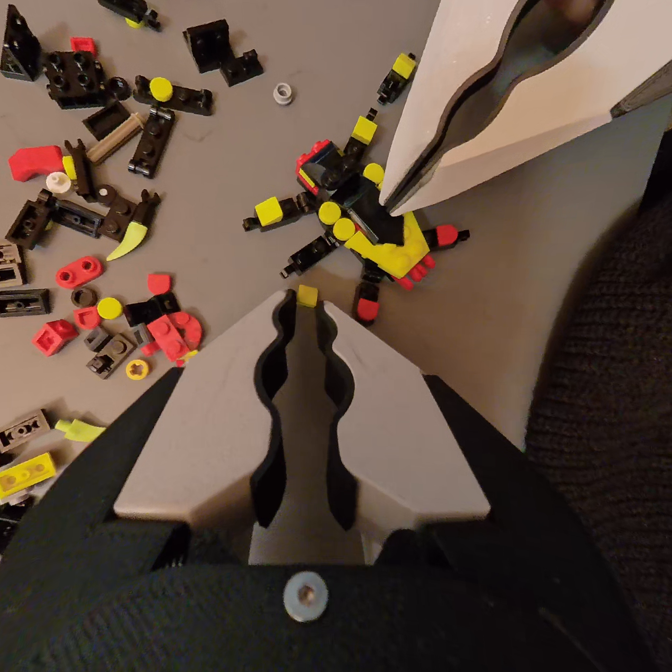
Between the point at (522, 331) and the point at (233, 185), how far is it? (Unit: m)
0.143 m
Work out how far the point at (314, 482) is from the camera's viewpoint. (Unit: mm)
151 mm
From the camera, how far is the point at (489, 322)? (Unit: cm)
17.7 cm
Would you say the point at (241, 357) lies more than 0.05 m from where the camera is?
Yes
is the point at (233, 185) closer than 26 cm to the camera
Yes
